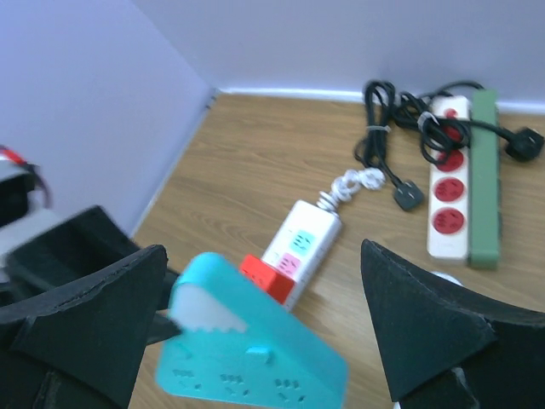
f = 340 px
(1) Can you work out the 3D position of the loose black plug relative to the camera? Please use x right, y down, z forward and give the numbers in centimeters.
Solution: (19.0, -1.8, 47.3)
